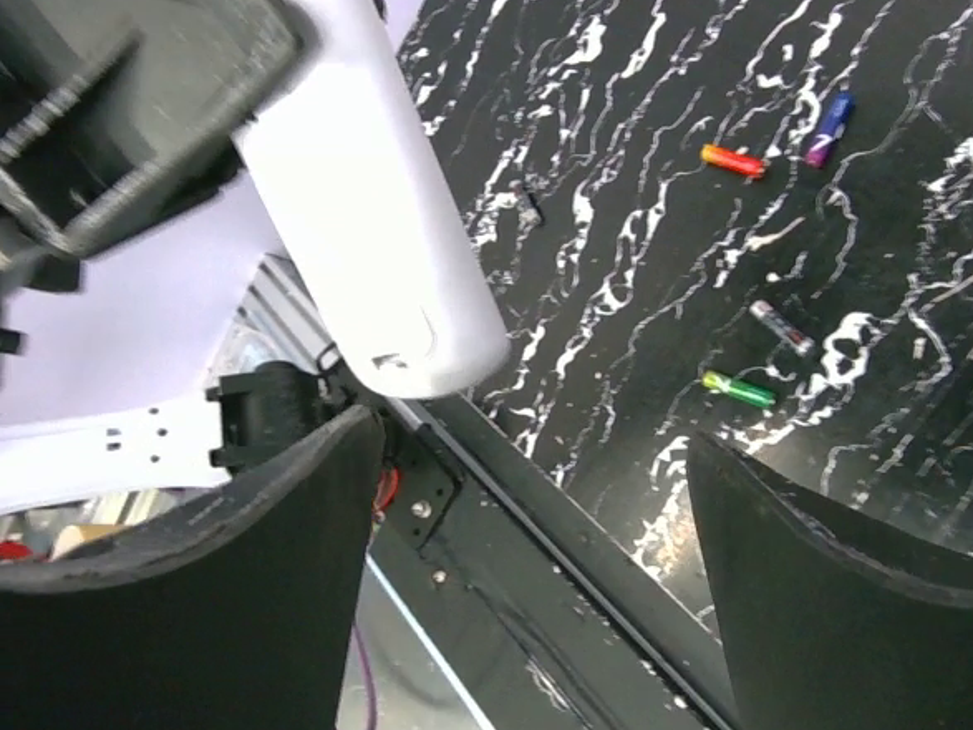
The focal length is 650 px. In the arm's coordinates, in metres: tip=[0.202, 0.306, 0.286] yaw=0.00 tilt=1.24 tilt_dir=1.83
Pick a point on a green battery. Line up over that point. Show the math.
Green battery: at (735, 389)
Spot straight below the gripper: (827, 508)
Offset right in the image ≈ -0.042 m
Offset up in the image ≈ 0.072 m
Image right, in the arm's axes = (cos(yaw), sin(yaw)) = (cos(0.00), sin(0.00)) = (1.000, 0.000)
Image up, in the arm's axes = (-sin(yaw), cos(yaw)) = (0.000, 1.000)
Move = offset right * image right + offset up * image up = -0.042 * (1.000, 0.000) + 0.072 * (0.000, 1.000) = (-0.042, 0.072) m
New position = tip + move = (0.202, 0.306) + (-0.042, 0.072) = (0.160, 0.378) m
Distance to move = sqrt((-0.042)^2 + 0.072^2) = 0.083 m
Lined up to begin with (within 0.02 m)? 0.083 >= 0.02, so no
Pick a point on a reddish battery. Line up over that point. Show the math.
Reddish battery: at (716, 156)
Spot straight below the gripper: (827, 508)
Offset right in the image ≈ -0.036 m
Offset up in the image ≈ 0.225 m
Image right, in the arm's axes = (cos(yaw), sin(yaw)) = (cos(0.00), sin(0.00)) = (1.000, 0.000)
Image up, in the arm's axes = (-sin(yaw), cos(yaw)) = (0.000, 1.000)
Move = offset right * image right + offset up * image up = -0.036 * (1.000, 0.000) + 0.225 * (0.000, 1.000) = (-0.036, 0.225) m
New position = tip + move = (0.202, 0.306) + (-0.036, 0.225) = (0.166, 0.531) m
Distance to move = sqrt((-0.036)^2 + 0.225^2) = 0.228 m
Lined up to begin with (within 0.02 m)? 0.228 >= 0.02, so no
